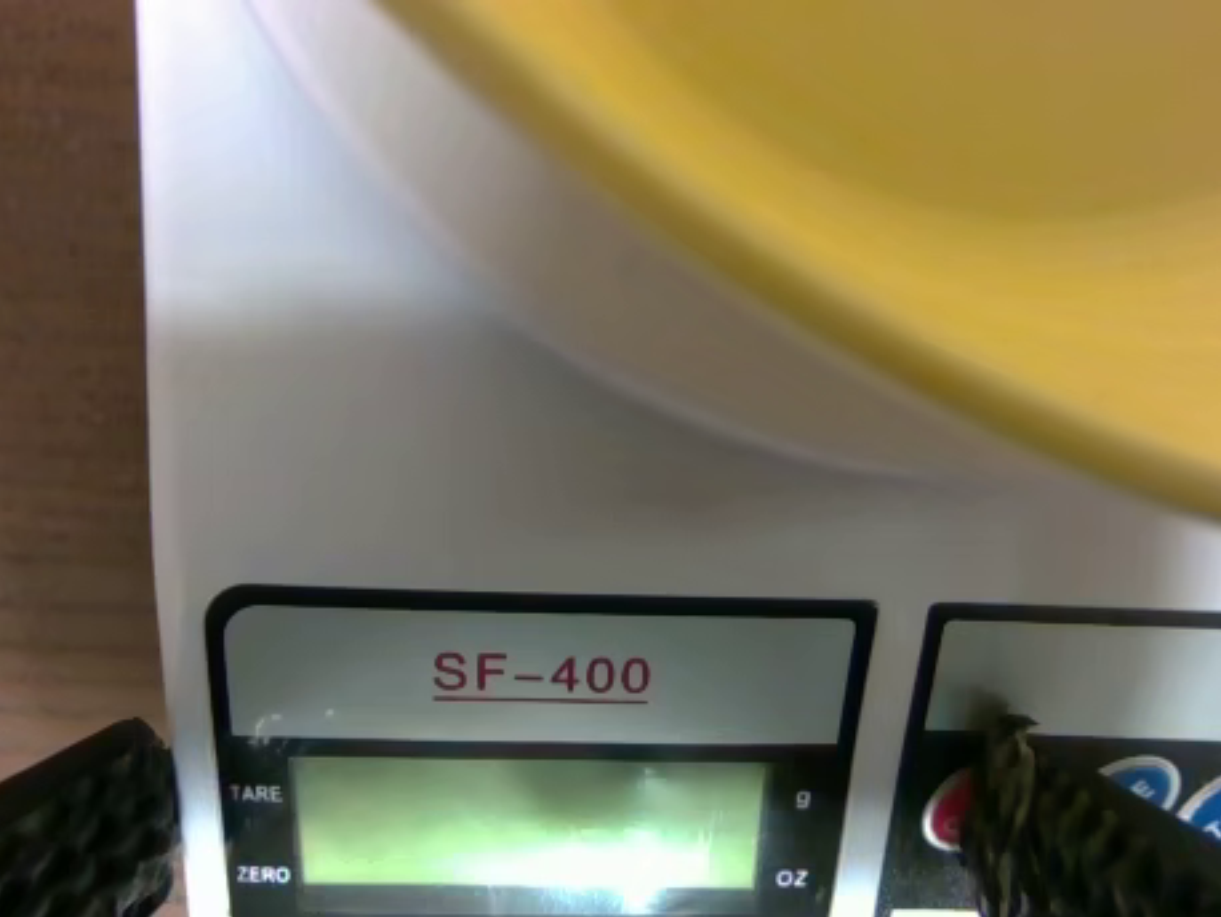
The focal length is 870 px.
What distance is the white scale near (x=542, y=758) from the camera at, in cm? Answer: Roughly 9.2 cm
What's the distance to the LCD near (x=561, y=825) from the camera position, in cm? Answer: Roughly 9.5 cm
